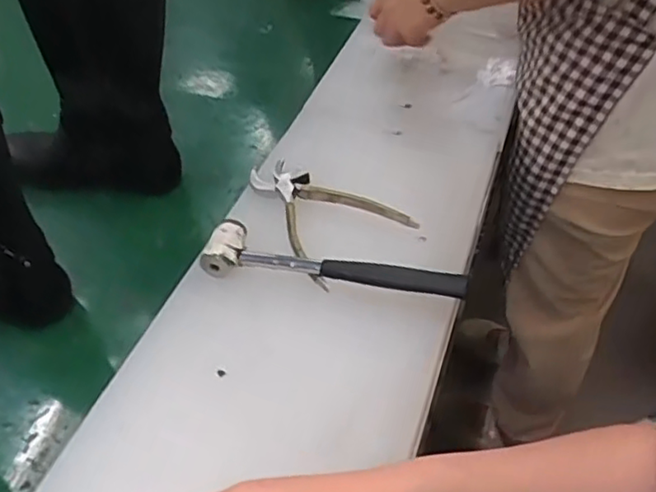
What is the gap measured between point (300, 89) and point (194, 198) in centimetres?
40.4

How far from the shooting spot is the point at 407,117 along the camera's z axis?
31.53 inches

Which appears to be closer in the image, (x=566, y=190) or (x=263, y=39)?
(x=566, y=190)

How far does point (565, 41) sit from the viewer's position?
64.6 cm

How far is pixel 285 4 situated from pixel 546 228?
52.2 cm

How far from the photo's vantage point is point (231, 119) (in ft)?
2.796

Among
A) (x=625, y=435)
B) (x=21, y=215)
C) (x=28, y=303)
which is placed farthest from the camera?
(x=28, y=303)

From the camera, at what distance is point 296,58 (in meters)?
1.051

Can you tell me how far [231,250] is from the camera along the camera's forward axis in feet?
1.906

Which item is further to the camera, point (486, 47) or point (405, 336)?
point (486, 47)

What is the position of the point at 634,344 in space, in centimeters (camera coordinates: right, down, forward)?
(79.3, 25.7, 165.7)

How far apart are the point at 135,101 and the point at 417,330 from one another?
1.310 ft

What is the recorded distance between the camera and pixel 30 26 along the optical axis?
0.656m

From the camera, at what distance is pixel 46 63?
2.245ft

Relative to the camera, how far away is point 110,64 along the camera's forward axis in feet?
2.208

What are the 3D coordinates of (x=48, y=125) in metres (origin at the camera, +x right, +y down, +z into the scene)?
(-0.321, -0.138, 0.739)

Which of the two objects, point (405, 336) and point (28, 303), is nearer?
point (405, 336)

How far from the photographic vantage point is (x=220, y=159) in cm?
80.1

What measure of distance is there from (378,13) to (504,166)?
25.5 centimetres

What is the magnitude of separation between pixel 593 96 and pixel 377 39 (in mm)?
309

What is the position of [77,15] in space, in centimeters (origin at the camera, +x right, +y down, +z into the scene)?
(-24.5, -22.6, 63.4)

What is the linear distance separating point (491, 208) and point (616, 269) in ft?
0.616

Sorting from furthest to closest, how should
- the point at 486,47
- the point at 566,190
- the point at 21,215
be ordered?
1. the point at 486,47
2. the point at 566,190
3. the point at 21,215
